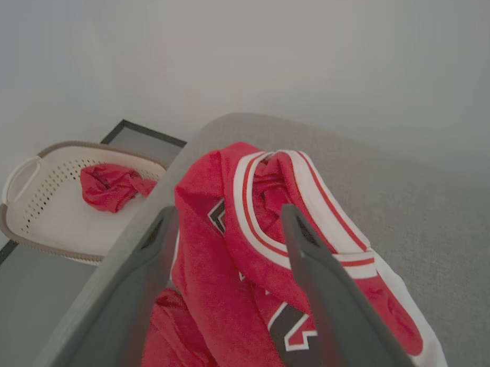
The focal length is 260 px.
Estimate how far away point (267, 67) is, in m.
0.465
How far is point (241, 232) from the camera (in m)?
0.212
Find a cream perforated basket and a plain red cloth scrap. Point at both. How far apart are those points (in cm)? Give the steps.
Cream perforated basket: at (18, 235), depth ≈ 47.5 cm
Plain red cloth scrap: at (111, 185), depth ≈ 57.9 cm
Difference in the image plane ≈ 15.6 cm
Depth difference = 57.9 - 47.5 = 10.4 cm
Total distance = √(difference in the image plane² + depth difference²) = √(15.6² + 10.4²) = 18.7 cm
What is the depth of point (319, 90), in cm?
45.6
